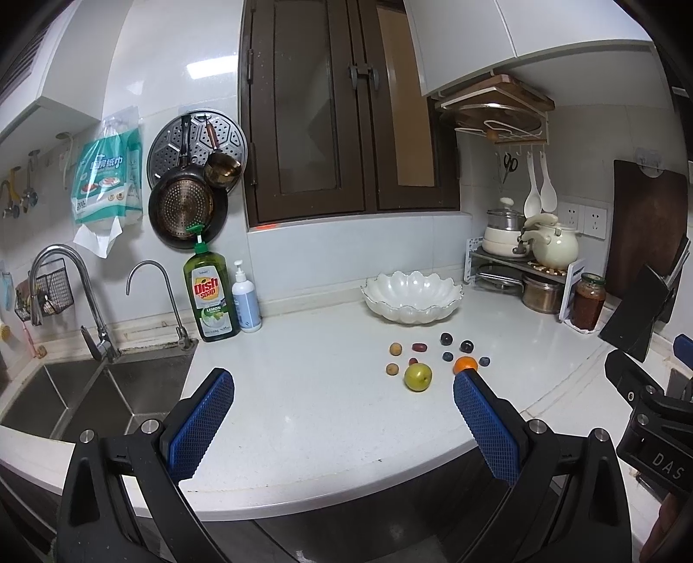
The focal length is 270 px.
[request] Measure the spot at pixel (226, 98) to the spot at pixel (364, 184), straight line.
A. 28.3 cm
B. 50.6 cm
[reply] B.
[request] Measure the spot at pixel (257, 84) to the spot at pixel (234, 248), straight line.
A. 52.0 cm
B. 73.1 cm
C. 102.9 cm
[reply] A.
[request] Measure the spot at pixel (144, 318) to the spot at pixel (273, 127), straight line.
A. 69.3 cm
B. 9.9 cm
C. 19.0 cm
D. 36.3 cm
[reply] A.
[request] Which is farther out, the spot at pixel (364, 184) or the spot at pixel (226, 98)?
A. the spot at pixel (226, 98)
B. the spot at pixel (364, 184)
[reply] B.
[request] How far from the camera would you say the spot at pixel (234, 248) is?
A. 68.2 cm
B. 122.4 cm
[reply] A.
